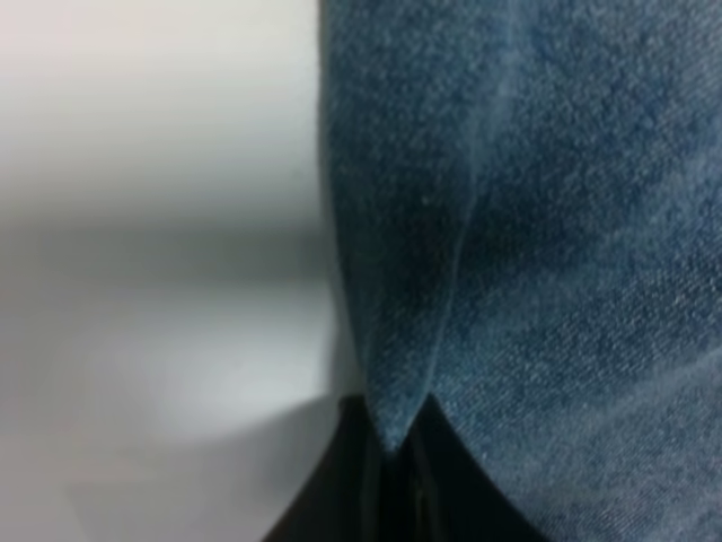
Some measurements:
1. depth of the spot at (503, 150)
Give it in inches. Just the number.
4.2
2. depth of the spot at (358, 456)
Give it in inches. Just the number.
3.8
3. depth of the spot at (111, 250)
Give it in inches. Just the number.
4.1
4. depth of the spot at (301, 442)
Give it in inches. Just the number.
5.2
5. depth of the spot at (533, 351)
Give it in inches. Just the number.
4.8
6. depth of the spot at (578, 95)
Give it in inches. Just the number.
4.2
